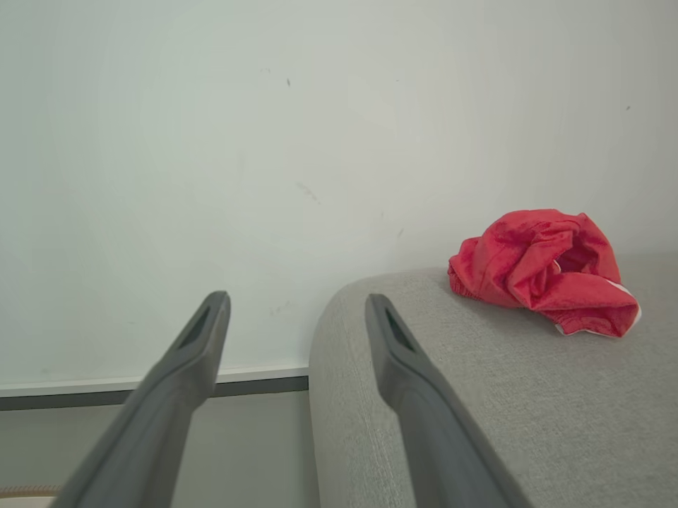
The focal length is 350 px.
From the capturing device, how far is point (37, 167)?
1.592 feet

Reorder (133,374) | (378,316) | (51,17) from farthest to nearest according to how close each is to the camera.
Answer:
1. (133,374)
2. (51,17)
3. (378,316)

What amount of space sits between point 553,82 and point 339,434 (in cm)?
60.2

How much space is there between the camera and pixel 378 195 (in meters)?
0.593

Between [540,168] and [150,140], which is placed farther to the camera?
[540,168]

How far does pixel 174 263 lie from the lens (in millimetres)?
577

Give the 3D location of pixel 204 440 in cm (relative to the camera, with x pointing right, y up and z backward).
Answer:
(-25.7, -35.6, -60.1)

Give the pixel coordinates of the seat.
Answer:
(486, 394)

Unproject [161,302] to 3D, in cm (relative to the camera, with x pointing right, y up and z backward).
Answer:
(-33.2, -8.9, -60.0)

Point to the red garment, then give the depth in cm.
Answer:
(546,271), 32.8 cm

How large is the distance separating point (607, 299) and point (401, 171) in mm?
357

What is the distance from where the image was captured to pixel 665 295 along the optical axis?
38.3 centimetres

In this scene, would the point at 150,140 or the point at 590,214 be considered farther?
the point at 590,214

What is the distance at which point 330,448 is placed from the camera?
1.030 feet

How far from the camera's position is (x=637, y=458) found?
216 mm

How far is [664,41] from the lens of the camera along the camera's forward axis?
573mm

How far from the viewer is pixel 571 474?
21.1 centimetres

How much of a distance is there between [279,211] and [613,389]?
1.545 feet

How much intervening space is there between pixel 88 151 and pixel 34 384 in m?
0.513
